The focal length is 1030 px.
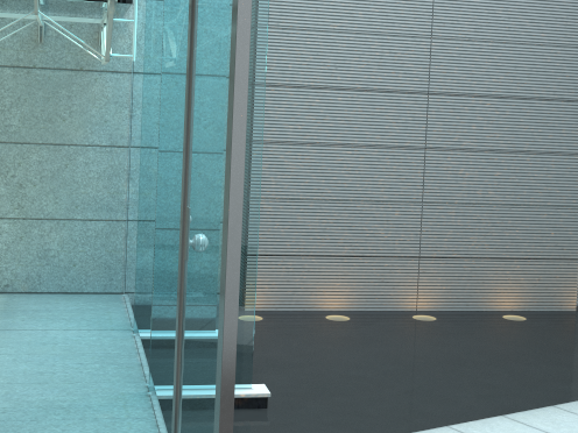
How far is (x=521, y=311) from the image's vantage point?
6044 millimetres

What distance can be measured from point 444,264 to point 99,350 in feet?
7.37

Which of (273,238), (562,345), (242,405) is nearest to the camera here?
(242,405)

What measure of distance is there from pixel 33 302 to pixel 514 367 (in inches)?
96.7

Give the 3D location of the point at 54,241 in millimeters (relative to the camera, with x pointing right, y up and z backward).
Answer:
(-1265, -133, -5603)

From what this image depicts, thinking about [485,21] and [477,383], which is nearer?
[477,383]

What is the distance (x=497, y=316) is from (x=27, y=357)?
2.76m

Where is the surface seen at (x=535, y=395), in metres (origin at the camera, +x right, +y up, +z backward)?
(1.01, -0.73, -4.28)

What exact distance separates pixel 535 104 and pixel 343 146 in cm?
117

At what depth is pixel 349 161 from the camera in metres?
5.72

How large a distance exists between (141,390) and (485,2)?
3.12 meters

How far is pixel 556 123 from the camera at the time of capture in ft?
19.5

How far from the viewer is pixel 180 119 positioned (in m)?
3.07

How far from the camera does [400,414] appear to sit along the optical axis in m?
3.93

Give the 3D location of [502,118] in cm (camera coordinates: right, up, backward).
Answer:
(123, 56, -588)

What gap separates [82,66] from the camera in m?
5.52

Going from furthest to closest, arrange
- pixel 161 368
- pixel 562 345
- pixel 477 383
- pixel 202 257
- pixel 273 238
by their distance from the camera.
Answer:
1. pixel 273 238
2. pixel 562 345
3. pixel 477 383
4. pixel 161 368
5. pixel 202 257

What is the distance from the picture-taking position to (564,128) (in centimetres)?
596

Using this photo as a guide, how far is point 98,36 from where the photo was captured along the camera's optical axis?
5518 mm

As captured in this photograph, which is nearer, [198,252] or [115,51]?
[198,252]

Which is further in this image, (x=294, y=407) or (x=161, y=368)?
(x=294, y=407)

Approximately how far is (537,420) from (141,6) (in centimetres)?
265

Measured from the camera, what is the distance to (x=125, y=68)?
18.3ft
